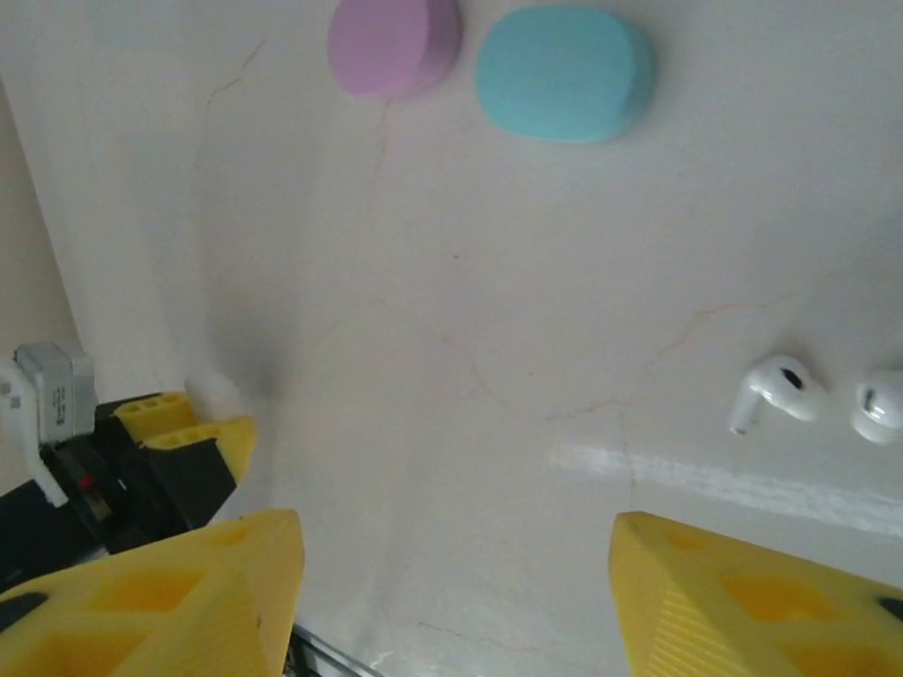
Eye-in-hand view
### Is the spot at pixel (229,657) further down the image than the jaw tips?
Yes.

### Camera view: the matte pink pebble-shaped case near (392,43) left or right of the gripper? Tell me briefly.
Left, as far as I can tell.

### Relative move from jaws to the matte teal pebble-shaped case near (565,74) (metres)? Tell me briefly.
Should be 0.034 m right, 0.069 m up and 0.125 m forward.

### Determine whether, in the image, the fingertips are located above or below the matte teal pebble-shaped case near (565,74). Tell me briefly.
The fingertips appear below the matte teal pebble-shaped case near (565,74) in the image.

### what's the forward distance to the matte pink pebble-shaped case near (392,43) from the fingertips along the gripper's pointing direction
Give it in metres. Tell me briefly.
0.175 m in the pointing direction.

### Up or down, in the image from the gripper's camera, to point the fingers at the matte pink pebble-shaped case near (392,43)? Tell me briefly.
Move the hand up.

